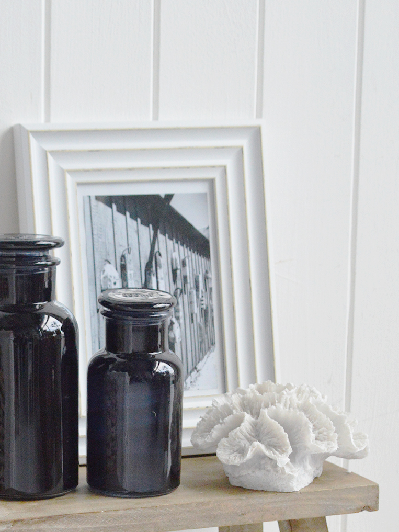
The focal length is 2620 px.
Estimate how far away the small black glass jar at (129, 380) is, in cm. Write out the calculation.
Edge pixels: (139, 287), (134, 497)
Actual span ≈ 13.9 cm
Apparent span = √((139 - 134)² + (497 - 287)²) = 210 px
Distance from the camera = focal length · actual span / apparent span = 2620 · 13.9 / 210 = 173.4 cm
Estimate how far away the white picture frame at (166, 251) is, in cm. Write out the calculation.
Edge pixels: (184, 125), (184, 445)
Actual span ≈ 22.9 cm
Apparent span = 445 - 125 = 320 px
Distance from the camera = focal length · actual span / apparent span = 2620 · 22.9 / 320 = 187.5 cm
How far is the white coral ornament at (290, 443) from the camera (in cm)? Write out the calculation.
Edge pixels: (191, 436), (367, 436)
Actual span ≈ 11.9 cm
Apparent span = 367 - 191 = 176 px
Distance from the camera = focal length · actual span / apparent span = 2620 · 11.9 / 176 = 177.1 cm
